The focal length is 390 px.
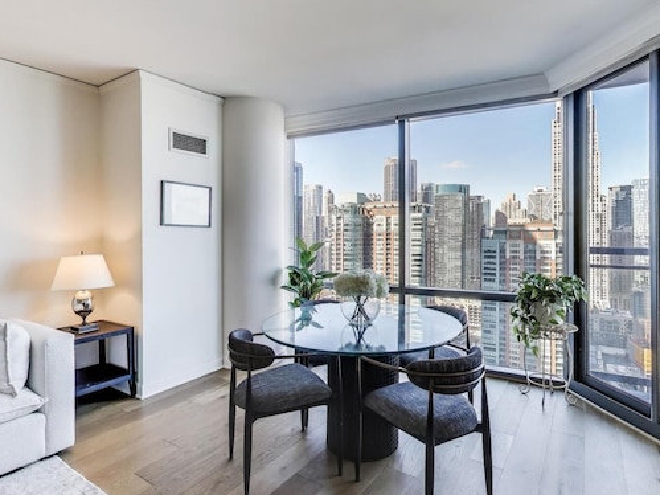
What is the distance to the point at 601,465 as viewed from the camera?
2.10 meters

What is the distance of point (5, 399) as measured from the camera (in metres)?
2.20

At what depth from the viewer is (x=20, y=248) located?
315cm

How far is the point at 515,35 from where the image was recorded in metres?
2.56

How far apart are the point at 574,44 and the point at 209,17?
247cm

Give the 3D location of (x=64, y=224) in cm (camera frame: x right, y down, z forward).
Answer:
(-222, -19, 338)

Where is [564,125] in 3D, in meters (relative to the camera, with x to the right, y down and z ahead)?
(1.93, -1.01, 3.09)

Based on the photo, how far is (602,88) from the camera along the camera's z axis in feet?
9.20

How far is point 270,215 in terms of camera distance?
4.01 m

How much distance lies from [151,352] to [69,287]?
0.80 meters

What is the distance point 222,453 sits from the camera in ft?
7.75

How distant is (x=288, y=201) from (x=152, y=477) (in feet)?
9.92

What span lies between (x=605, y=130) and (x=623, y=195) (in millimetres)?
530

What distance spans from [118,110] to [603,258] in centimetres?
411

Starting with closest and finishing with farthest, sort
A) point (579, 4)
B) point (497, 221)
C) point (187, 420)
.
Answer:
point (579, 4)
point (187, 420)
point (497, 221)

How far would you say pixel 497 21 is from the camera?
241cm

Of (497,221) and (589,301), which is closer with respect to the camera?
(589,301)

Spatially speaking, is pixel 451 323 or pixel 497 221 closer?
pixel 451 323

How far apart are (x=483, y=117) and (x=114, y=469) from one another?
382 cm

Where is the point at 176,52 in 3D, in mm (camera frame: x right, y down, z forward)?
(-1111, -1423, 2912)

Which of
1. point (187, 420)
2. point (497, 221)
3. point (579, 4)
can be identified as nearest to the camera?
point (579, 4)

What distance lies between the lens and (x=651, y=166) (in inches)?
93.7

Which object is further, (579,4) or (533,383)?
(533,383)
